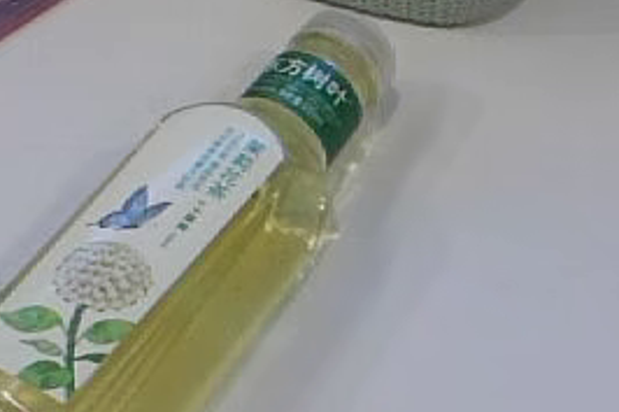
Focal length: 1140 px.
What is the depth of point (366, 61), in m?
0.42
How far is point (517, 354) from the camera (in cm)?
39.5
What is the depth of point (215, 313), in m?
0.35
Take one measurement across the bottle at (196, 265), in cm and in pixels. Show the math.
True span ≈ 7.1 cm
Opposite edges: (106, 181), (264, 329)
Span in pixels = √((264 − 106)² + (329 − 181)²) = 216 px
